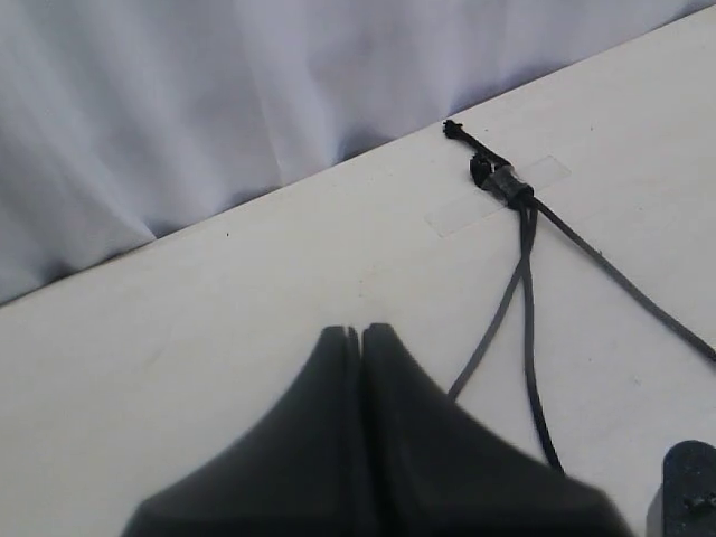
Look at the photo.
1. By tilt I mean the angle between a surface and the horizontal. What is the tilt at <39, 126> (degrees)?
roughly 88°
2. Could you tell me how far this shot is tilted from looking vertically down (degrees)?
roughly 36°
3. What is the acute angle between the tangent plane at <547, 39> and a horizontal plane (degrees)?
roughly 88°
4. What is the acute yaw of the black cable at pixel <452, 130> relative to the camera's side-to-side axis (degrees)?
roughly 59°
